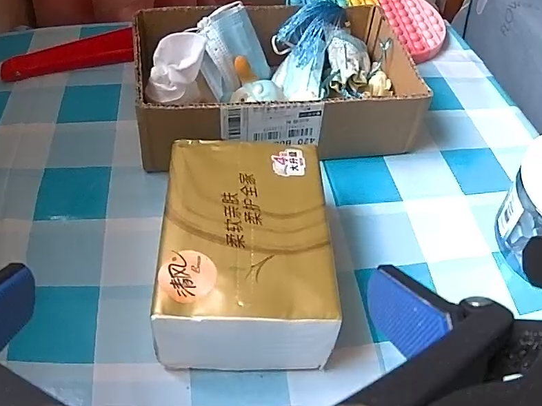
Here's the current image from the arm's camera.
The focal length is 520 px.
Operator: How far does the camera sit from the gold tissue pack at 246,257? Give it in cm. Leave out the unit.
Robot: 26.5
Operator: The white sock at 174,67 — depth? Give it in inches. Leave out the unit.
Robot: 14.8
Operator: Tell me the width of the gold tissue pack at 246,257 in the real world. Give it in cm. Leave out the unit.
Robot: 9.4
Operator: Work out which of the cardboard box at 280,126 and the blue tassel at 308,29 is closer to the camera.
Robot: cardboard box
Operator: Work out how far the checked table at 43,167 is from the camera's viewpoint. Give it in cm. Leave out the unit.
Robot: 40.6
